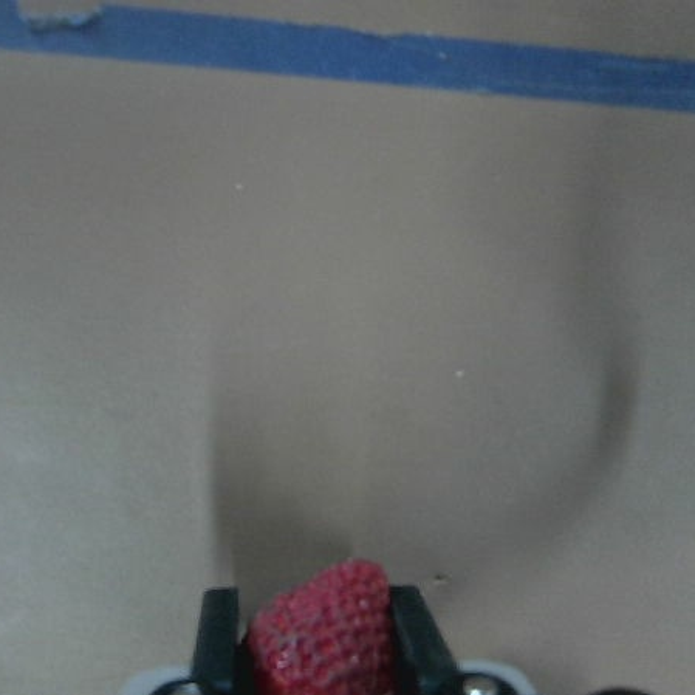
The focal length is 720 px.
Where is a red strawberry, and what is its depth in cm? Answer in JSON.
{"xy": [321, 641], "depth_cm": 13.2}
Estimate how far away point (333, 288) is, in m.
0.152
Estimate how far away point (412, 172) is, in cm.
14.8
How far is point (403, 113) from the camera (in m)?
0.146
